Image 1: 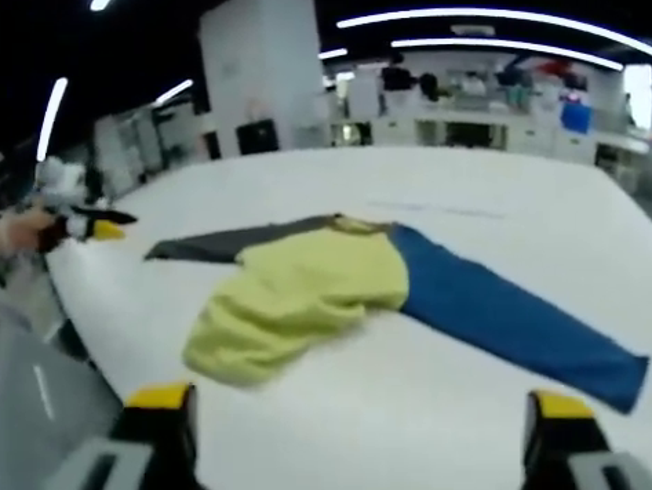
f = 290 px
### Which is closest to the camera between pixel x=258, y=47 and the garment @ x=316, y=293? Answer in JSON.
{"estimate": "garment @ x=316, y=293"}

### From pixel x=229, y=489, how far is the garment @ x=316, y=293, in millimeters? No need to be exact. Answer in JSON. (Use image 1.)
{"estimate_mm": 234}

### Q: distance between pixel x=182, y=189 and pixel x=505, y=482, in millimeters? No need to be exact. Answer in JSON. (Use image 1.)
{"estimate_mm": 1367}

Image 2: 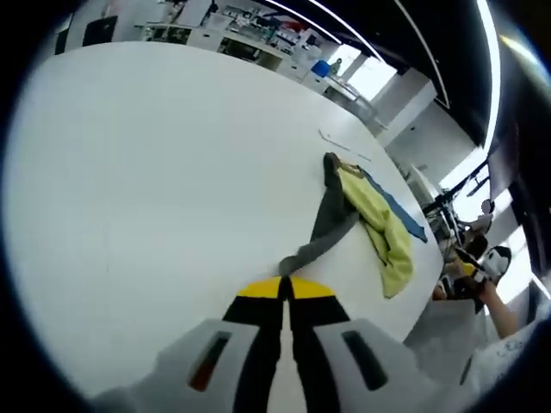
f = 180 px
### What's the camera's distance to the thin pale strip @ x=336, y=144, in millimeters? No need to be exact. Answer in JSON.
{"estimate_mm": 551}

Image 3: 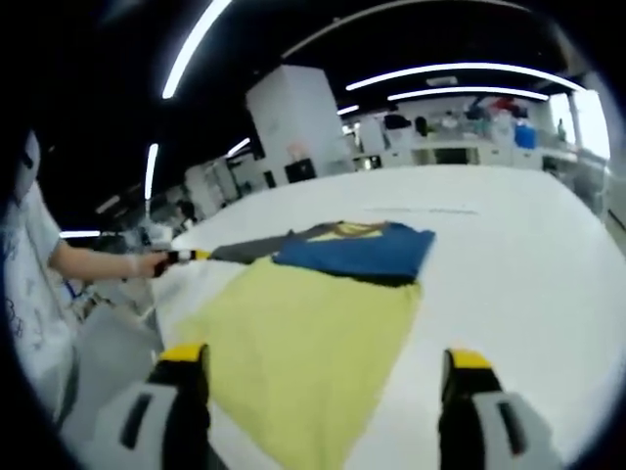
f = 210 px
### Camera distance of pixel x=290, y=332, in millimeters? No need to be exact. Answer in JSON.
{"estimate_mm": 247}

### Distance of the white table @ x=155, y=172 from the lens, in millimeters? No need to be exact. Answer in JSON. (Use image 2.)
{"estimate_mm": 188}

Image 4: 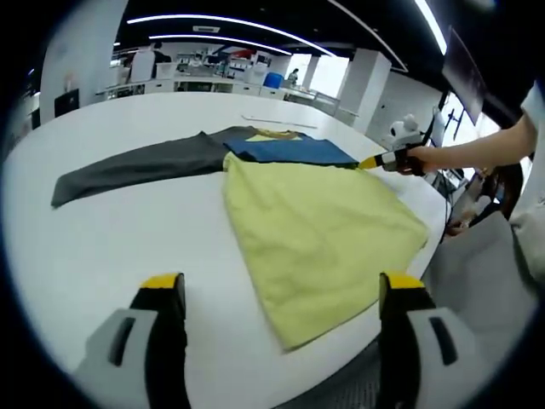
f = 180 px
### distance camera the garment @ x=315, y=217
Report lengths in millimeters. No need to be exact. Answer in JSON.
{"estimate_mm": 226}

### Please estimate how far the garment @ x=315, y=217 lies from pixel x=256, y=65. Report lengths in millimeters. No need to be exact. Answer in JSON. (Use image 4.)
{"estimate_mm": 2709}

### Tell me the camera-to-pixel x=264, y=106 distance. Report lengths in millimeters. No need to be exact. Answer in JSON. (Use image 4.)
{"estimate_mm": 755}

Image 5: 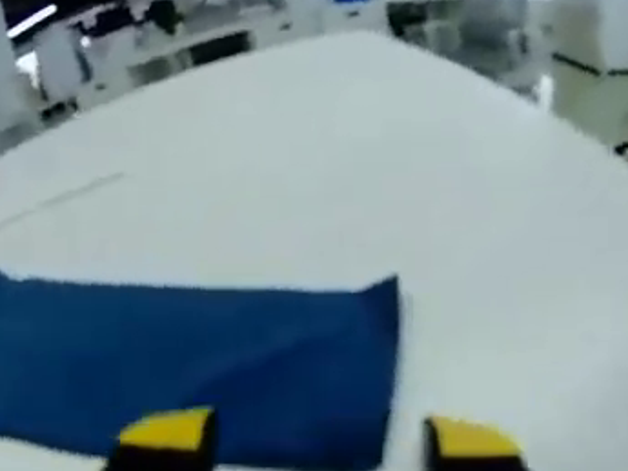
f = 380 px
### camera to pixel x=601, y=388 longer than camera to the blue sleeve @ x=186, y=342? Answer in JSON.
{"estimate": false}

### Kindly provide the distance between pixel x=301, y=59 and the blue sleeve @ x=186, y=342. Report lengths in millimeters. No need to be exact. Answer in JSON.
{"estimate_mm": 667}

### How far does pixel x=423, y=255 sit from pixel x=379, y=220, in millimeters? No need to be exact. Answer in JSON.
{"estimate_mm": 42}

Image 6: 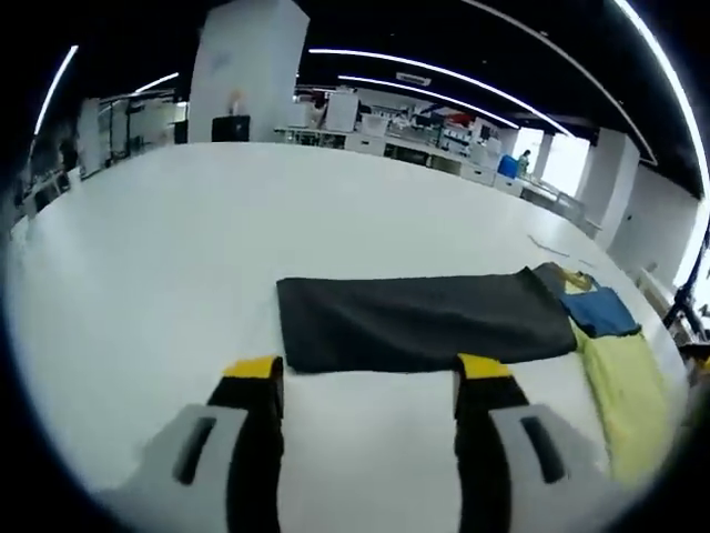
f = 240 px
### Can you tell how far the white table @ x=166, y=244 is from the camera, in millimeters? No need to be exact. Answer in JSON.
{"estimate_mm": 204}

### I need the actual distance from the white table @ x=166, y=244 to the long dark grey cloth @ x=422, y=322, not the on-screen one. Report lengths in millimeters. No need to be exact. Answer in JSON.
{"estimate_mm": 293}

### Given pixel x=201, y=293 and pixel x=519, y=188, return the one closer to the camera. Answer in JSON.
{"estimate": "pixel x=201, y=293"}

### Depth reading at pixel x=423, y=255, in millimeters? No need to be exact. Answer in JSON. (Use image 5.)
{"estimate_mm": 200}

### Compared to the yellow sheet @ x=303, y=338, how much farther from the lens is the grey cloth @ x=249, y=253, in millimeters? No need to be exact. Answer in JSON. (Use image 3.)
{"estimate_mm": 289}

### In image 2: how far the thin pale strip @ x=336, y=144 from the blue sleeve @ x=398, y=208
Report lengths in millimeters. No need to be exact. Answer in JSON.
{"estimate_mm": 318}

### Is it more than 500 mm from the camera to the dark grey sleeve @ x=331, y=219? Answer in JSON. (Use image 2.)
{"estimate": false}

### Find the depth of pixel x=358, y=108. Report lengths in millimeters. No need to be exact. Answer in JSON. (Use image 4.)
{"estimate_mm": 3725}

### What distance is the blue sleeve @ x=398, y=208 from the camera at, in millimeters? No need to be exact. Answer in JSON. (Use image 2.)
{"estimate_mm": 554}

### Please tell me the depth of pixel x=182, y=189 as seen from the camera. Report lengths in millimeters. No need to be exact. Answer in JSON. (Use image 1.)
{"estimate_mm": 1170}

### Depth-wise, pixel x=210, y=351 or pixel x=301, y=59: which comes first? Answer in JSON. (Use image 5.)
{"estimate": "pixel x=210, y=351"}

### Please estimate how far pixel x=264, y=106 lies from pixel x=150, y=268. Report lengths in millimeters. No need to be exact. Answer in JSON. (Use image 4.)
{"estimate_mm": 805}

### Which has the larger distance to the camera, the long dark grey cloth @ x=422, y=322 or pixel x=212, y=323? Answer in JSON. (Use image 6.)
{"estimate": "long dark grey cloth @ x=422, y=322"}

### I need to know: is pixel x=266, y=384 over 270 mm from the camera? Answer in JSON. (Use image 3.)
{"estimate": false}

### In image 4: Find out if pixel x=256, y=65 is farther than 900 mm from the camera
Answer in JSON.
{"estimate": true}

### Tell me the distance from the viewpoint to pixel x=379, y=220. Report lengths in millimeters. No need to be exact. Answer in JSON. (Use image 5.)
{"estimate_mm": 233}

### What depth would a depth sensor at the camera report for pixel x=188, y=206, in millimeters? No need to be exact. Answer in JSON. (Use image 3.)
{"estimate_mm": 4005}

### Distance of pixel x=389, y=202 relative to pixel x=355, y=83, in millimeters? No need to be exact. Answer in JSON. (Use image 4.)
{"estimate_mm": 4736}

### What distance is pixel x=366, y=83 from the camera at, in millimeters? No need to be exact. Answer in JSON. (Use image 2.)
{"estimate_mm": 4683}

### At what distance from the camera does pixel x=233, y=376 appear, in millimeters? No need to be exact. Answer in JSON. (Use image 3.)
{"estimate_mm": 200}

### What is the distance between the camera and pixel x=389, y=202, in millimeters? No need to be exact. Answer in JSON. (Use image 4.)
{"estimate_mm": 327}

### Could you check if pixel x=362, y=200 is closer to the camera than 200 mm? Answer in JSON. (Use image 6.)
{"estimate": false}

